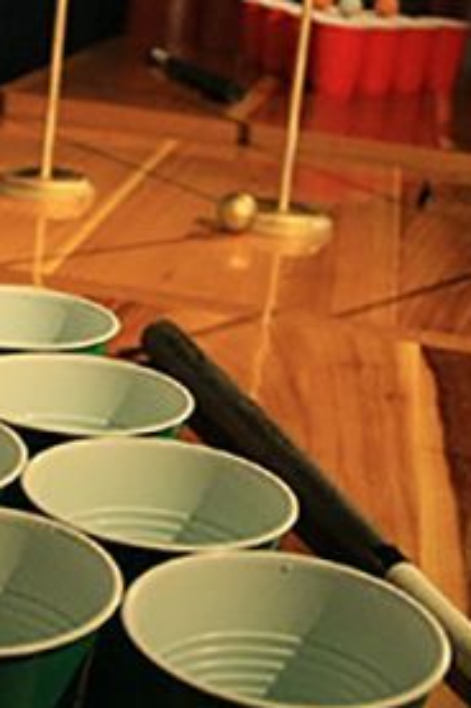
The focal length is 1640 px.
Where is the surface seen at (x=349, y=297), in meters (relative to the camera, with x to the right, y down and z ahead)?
(0.11, -0.05, 1.55)

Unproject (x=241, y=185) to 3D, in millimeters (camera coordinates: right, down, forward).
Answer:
(8, -210, 2040)

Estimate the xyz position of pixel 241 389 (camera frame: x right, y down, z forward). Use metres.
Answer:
(0.00, 0.02, 1.17)

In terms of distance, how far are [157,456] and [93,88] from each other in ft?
6.02

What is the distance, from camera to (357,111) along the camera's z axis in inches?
102

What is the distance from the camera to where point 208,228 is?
5.81 feet

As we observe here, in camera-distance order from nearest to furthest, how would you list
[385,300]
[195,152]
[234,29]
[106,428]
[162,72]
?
[106,428] < [385,300] < [195,152] < [162,72] < [234,29]

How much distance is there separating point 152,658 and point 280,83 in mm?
2267

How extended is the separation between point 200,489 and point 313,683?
0.47ft

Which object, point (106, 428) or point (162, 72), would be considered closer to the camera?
point (106, 428)

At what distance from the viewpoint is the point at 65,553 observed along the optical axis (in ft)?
2.24

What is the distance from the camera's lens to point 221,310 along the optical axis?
4.71 ft

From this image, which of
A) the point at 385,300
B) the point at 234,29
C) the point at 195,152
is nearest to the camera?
the point at 385,300

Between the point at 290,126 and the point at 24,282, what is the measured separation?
0.43 metres

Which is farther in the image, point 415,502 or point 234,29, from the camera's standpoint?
point 234,29

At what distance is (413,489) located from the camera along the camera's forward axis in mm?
1070

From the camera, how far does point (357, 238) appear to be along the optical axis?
180 centimetres

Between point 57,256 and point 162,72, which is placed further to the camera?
point 162,72

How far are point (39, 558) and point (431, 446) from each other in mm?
511

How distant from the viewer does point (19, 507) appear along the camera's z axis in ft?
2.52

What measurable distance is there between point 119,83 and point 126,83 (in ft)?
0.05

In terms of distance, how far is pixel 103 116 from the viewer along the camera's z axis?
240 centimetres

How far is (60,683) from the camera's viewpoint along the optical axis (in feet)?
2.02
